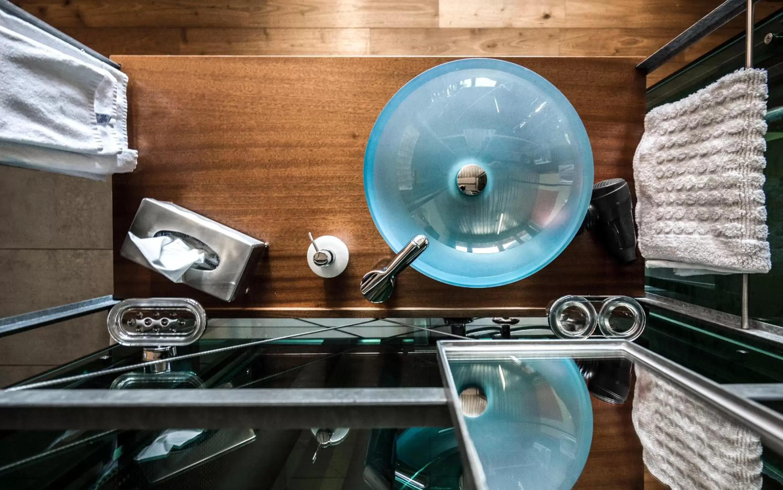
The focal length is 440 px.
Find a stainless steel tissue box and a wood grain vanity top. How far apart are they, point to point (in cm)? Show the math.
Stainless steel tissue box: at (204, 234), depth ≈ 89.7 cm
Wood grain vanity top: at (312, 177), depth ≈ 96.3 cm
Offset in the image plane ≈ 24.6 cm
Depth offset = 96.3 - 89.7 = 6.6 cm
Distance = √(offset in the image plane² + depth offset²) = √(24.6² + 6.6²) = 25.5 cm
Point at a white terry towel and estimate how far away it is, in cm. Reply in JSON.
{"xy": [705, 180], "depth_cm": 79.6}
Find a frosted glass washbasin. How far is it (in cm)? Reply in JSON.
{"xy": [478, 171], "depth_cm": 72.6}
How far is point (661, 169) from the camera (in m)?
0.888
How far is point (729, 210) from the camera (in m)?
0.758
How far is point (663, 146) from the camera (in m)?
0.892
